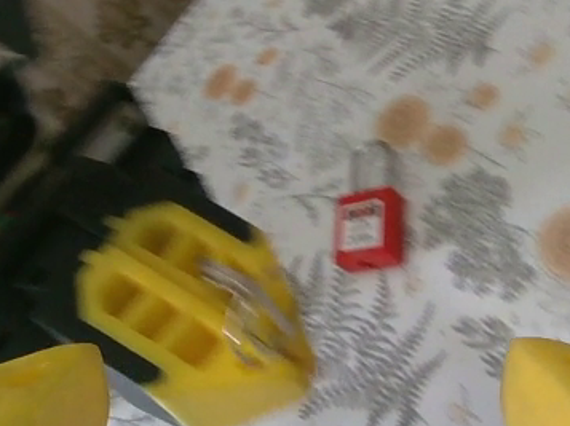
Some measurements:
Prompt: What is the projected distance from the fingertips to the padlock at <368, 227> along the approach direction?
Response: Along the tool axis, the padlock at <368, 227> sits beyond the tool tip by 24 centimetres.

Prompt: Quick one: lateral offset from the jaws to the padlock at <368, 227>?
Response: The lateral move that lines the hand up with the padlock at <368, 227> is 4 centimetres right.

